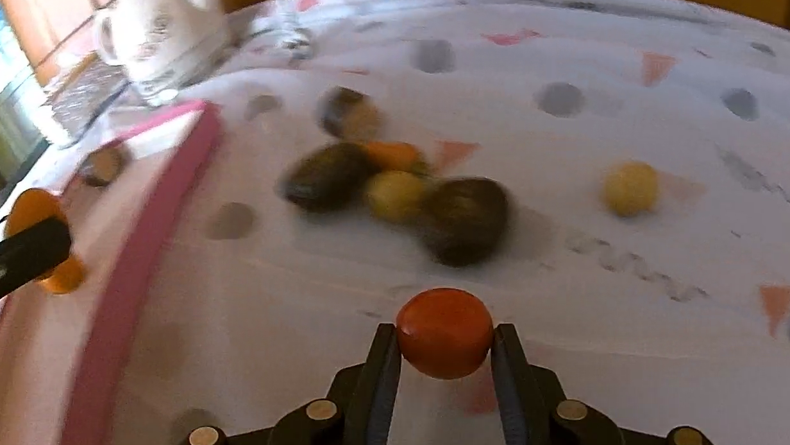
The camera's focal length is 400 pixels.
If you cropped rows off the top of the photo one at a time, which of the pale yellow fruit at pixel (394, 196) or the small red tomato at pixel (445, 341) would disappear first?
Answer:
The pale yellow fruit
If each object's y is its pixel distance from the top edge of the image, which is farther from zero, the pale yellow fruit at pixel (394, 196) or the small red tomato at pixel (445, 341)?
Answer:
The small red tomato
